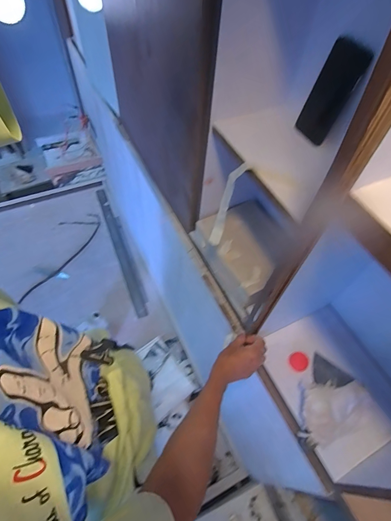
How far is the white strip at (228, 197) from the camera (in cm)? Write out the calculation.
Opposite edges: (245, 162), (209, 244)
Physical span across the view ~ 18.3 cm
Span in pixels = sqrt((245 - 209)**2 + (244 - 162)**2) = 90 px
Focal length ~ 300 px
Depth = focal length * physical span / span in pixels = 300 * 18.3 / 90 = 61.0 cm
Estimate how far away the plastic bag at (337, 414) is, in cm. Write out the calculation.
Opposite edges: (302, 402), (372, 402)
Physical span across the view ~ 14.4 cm
Span in pixels = 372 - 302 = 70 px
Depth = focal length * physical span / span in pixels = 300 * 14.4 / 70 = 61.7 cm
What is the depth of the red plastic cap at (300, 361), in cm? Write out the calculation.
Opposite edges: (288, 361), (309, 361)
Physical span across the view ~ 4.9 cm
Span in pixels = 309 - 288 = 21 px
Depth = focal length * physical span / span in pixels = 300 * 4.9 / 21 = 70.0 cm
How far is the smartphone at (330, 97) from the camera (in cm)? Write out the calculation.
Opposite edges: (360, 42), (307, 139)
Physical span across the view ~ 21.0 cm
Span in pixels = sqrt((360 - 307)**2 + (139 - 42)**2) = 111 px
Depth = focal length * physical span / span in pixels = 300 * 21.0 / 111 = 56.8 cm
